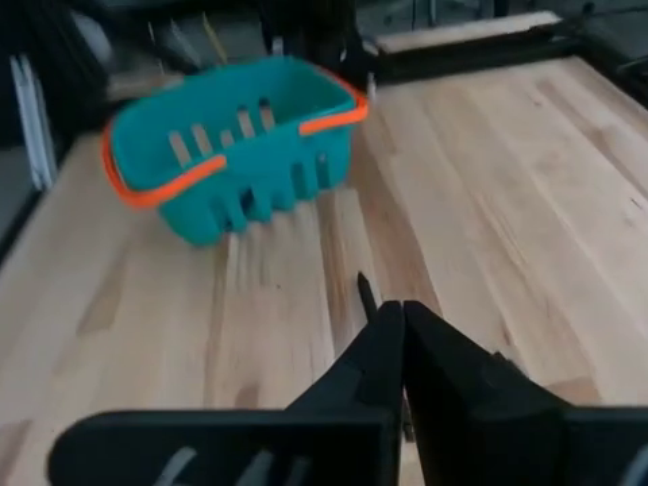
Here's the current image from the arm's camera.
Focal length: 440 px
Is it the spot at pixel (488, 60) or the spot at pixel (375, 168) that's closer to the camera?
The spot at pixel (375, 168)
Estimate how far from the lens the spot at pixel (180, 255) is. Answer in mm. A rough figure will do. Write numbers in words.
Four hundred thirty-one millimetres
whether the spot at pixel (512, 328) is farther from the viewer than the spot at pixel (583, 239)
Nope
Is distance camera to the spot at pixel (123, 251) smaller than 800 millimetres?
Yep
